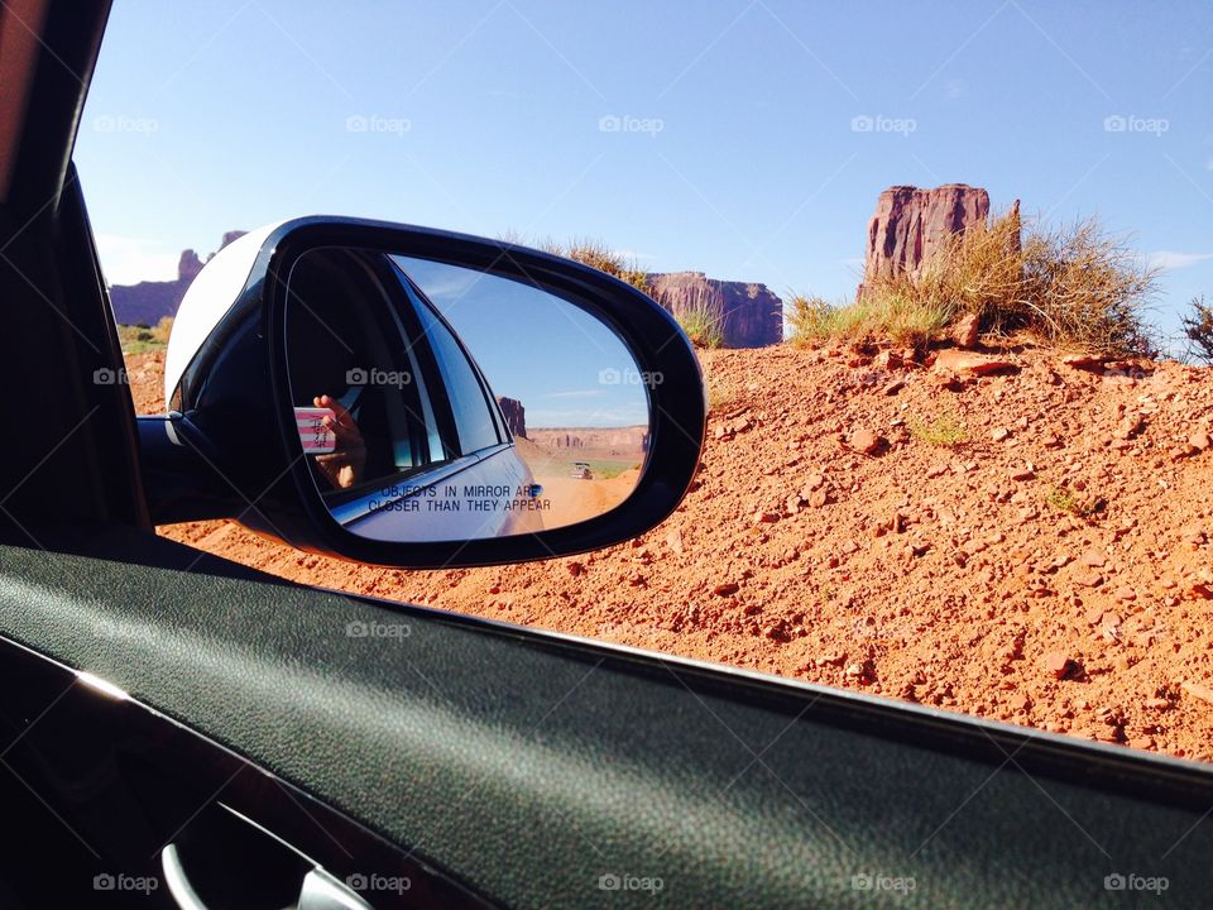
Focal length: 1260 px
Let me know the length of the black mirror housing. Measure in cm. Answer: 26.0
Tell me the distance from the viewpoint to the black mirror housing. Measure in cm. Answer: 57.2
